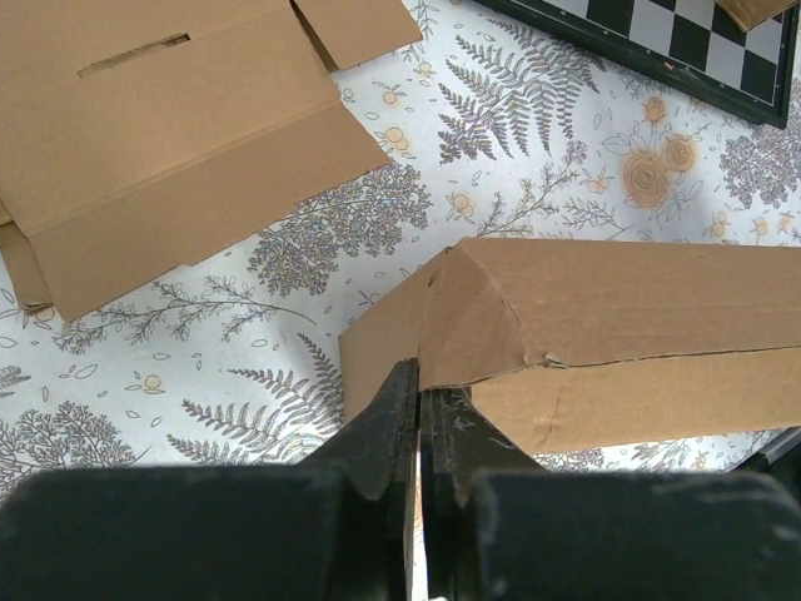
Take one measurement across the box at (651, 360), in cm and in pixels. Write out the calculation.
True span ~ 6.6 cm
Opposite edges: (651, 243), (651, 440)
Span in pixels = 440 - 243 = 197 px
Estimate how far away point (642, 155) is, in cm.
40.4
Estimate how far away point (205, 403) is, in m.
0.296
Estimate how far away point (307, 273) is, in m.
0.318
